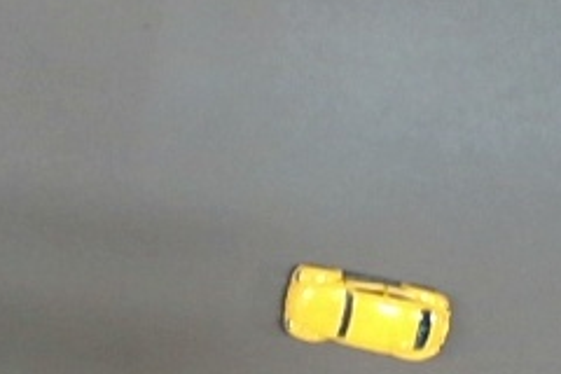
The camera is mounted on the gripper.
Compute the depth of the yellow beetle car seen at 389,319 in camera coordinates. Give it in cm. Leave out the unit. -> 57.4
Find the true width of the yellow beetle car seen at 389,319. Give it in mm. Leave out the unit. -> 46
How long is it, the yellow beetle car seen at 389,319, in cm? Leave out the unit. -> 10.6
